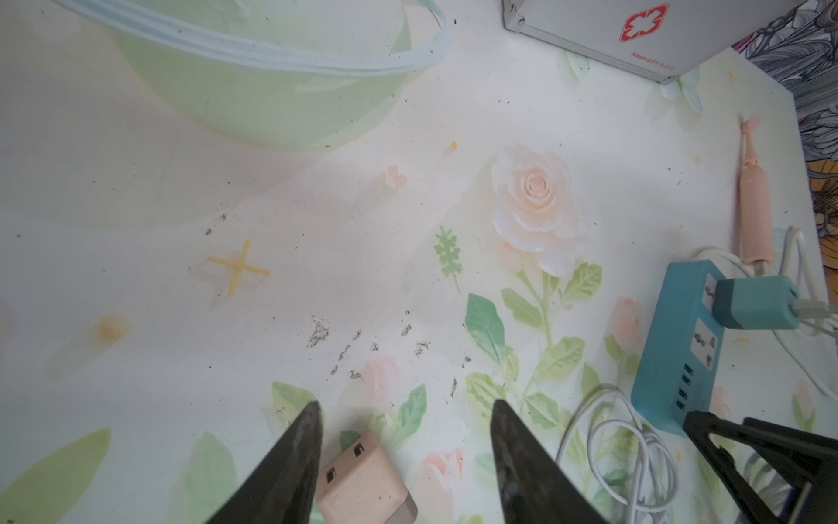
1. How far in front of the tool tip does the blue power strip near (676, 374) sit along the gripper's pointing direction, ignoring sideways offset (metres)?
about 0.122 m
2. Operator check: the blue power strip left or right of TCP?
right
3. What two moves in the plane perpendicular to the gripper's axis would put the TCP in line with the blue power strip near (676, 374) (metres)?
right 0.233 m, then down 0.116 m
